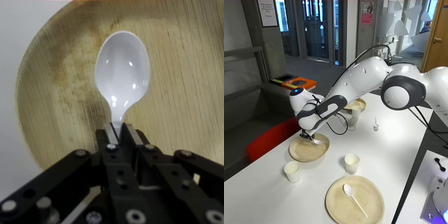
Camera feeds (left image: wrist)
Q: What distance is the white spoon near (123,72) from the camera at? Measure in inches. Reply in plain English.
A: Around 6.7 inches.
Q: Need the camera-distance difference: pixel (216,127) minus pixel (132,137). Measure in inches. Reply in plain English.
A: About 3.8 inches further away.
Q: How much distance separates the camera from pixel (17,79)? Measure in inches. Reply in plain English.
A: Somewhere near 8.0 inches.
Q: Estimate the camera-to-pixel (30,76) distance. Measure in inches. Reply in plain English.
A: Somewhere near 8.1 inches.
